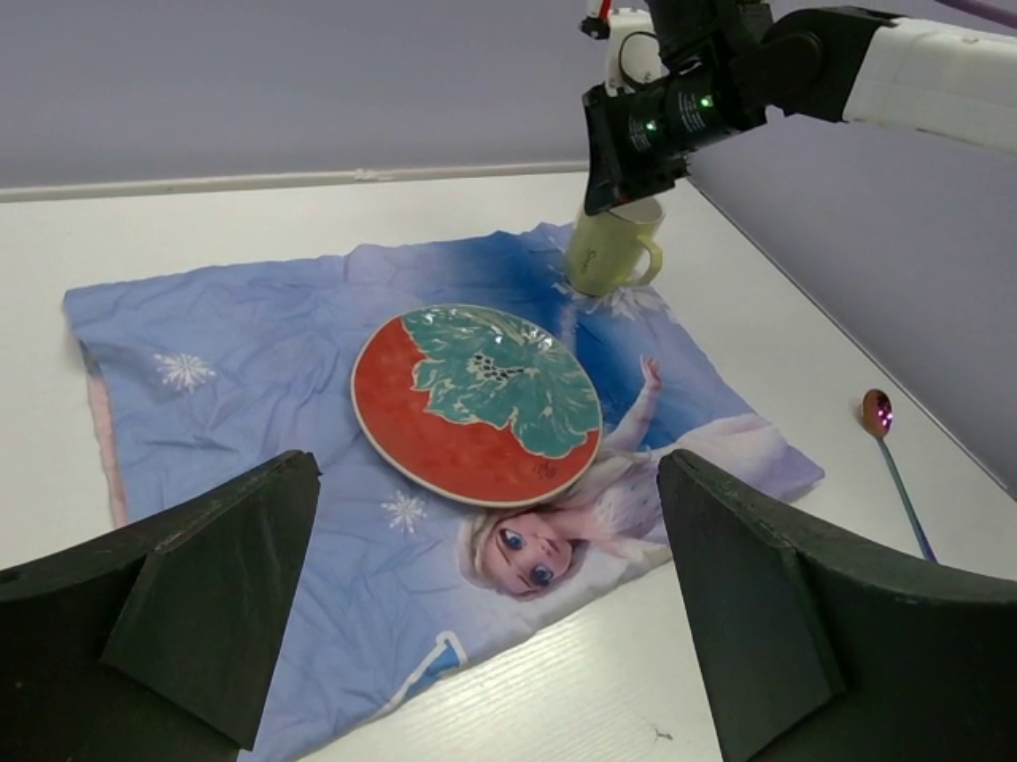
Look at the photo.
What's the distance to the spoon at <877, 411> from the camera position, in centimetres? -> 67.3 centimetres.
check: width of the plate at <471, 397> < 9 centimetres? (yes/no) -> No.
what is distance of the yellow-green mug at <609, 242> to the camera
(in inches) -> 24.6 inches.
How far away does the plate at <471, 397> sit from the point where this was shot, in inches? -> 21.2 inches.
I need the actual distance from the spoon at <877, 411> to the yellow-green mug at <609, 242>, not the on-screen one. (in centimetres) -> 35.1 centimetres.
